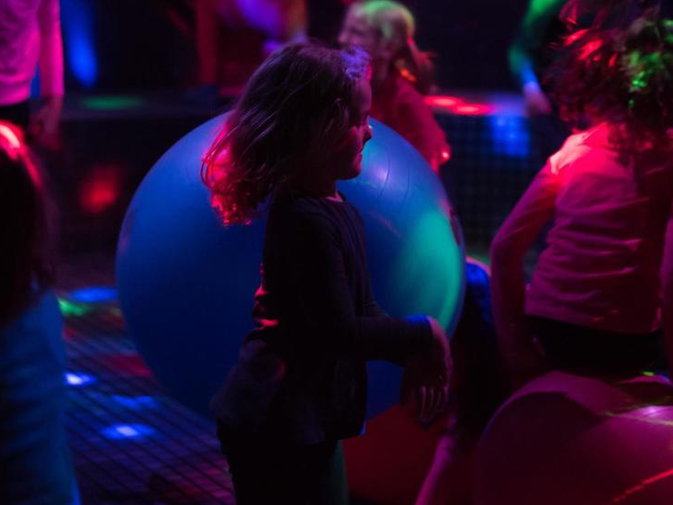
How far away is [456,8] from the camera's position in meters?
8.44

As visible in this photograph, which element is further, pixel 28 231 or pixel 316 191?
pixel 316 191

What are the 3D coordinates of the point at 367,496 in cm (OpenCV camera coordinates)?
(8, 64, 419)

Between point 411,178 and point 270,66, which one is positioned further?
point 411,178

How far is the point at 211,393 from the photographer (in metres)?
3.69

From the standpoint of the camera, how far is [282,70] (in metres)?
2.86

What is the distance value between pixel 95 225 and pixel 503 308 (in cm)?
379

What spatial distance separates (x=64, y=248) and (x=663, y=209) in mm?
4057

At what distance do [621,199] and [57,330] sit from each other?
163cm

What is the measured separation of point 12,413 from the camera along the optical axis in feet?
7.59

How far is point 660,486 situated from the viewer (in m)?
3.37

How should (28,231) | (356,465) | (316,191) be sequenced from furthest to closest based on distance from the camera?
(356,465), (316,191), (28,231)

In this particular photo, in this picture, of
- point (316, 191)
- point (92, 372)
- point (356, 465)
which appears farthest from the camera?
point (92, 372)

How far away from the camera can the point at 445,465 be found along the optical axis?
12.7 ft

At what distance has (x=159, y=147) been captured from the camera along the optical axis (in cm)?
726

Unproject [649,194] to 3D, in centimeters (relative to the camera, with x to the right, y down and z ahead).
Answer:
(72, -13, 361)

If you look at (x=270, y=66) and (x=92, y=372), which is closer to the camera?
(x=270, y=66)

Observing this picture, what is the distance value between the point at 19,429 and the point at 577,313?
66.5 inches

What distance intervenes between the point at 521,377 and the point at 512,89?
472 cm

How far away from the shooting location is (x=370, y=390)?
3620 mm

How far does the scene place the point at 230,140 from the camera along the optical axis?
2.92 metres

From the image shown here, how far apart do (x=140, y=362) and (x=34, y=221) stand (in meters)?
3.25

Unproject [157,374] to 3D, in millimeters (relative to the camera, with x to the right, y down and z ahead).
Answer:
(-437, 297, 3869)
